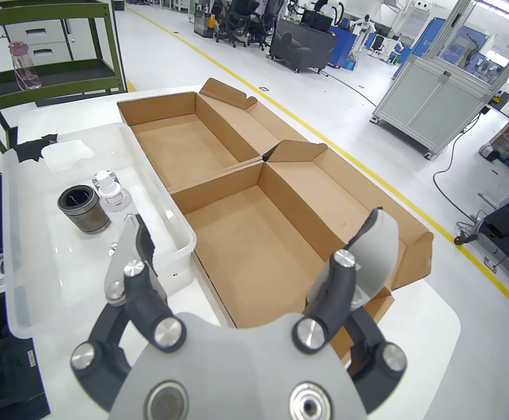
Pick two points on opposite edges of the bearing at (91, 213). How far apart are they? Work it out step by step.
Actual span ~ 8.2 cm
Opposite edges: (67, 189), (105, 228)
Apparent span = sqrt((105 - 67)**2 + (228 - 189)**2) = 54 px
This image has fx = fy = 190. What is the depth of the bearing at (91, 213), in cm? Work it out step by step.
Distance = focal length * actual span / apparent span = 190 * 8.2 / 54 = 28.9 cm
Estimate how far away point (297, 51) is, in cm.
271.4
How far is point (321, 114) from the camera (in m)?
2.179
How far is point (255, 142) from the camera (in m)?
0.450
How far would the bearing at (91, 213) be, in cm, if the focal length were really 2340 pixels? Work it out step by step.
Distance = focal length * actual span / apparent span = 2340 * 8.2 / 54 = 355.3 cm
